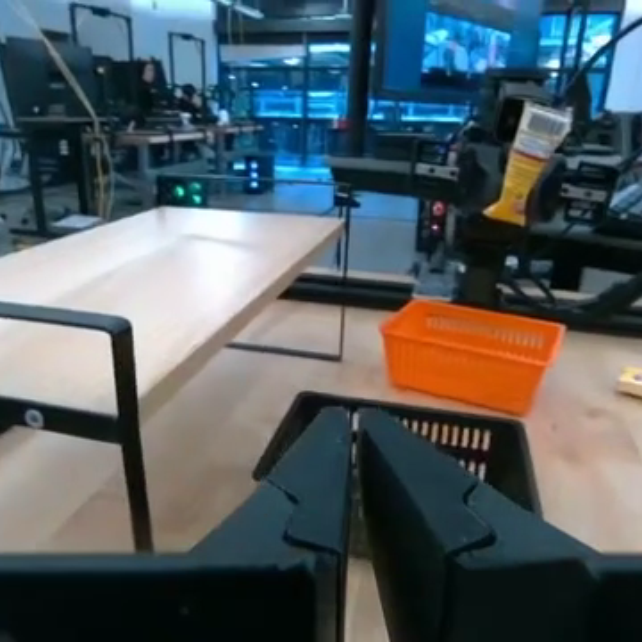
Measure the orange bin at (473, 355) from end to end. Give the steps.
Real size: about 14.6 cm
Endpoints: (381, 331), (544, 371)
Apparent size = sqrt((544 - 381)^2 + (371 - 331)^2) = 168 px
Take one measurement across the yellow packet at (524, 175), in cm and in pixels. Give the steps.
Real size: about 10.3 cm
Endpoints: (507, 222), (550, 109)
Apparent size = sqrt((550 - 507)^2 + (222 - 109)^2) = 121 px
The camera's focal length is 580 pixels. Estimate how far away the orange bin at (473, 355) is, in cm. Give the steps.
Depth = focal length * real size / apparent size = 580 * 14.6 / 168 = 50.4 cm
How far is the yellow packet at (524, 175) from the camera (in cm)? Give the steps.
Depth = focal length * real size / apparent size = 580 * 10.3 / 121 = 49.4 cm
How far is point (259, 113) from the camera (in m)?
4.12
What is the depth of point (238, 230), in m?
0.51
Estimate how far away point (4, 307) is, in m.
0.21
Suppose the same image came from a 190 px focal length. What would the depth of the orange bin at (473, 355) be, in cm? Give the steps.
Depth = focal length * real size / apparent size = 190 * 14.6 / 168 = 16.5 cm
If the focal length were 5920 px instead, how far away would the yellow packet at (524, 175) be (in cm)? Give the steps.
Depth = focal length * real size / apparent size = 5920 * 10.3 / 121 = 503.9 cm
